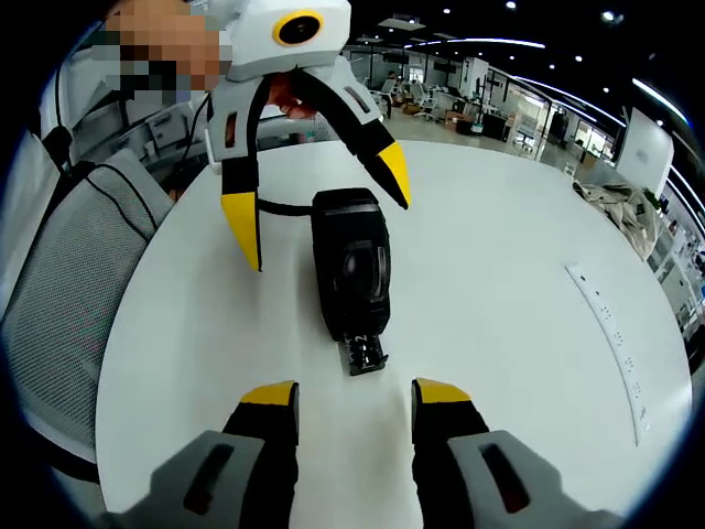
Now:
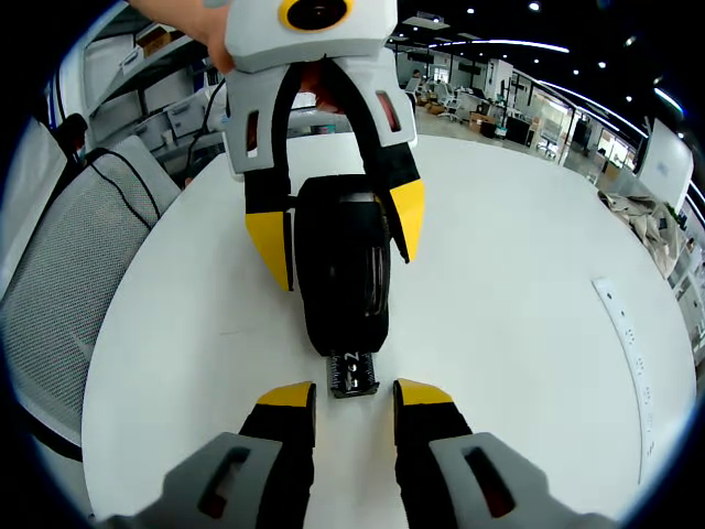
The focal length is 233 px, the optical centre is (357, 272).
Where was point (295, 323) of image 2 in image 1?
[304, 315]
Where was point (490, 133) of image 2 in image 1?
[466, 131]
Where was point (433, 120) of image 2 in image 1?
[409, 120]
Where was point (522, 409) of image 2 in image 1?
[514, 375]
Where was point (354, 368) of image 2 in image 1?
[364, 348]
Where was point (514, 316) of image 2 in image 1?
[497, 296]
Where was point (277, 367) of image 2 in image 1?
[291, 355]
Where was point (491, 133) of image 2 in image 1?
[467, 131]
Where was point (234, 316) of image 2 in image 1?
[244, 314]
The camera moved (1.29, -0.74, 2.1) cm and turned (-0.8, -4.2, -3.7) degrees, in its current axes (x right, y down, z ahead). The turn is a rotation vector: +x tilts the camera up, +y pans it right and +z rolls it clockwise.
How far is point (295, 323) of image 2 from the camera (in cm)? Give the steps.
Match in image 1: (304, 315)
Lens distortion: small
Without the rotation = (304, 315) rotated by (0.8, 4.2, 3.7) degrees = (319, 308)
Disparity in x = 319 - 295 = 24 px
Pixels from centre = 319 - 357 = -38 px
Depth = (focal length * move right - pixels from centre * move ahead) / disparity = (233 * 1.29 - (-38) * 2.1) / 24 = (300.57 - (-79.8)) / 24 = 380.37 / 24 = 15.8 cm
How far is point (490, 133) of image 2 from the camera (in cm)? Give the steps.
Match in image 1: (466, 131)
Lens distortion: too large to triangulate
Depth by eye: about 325.4 cm
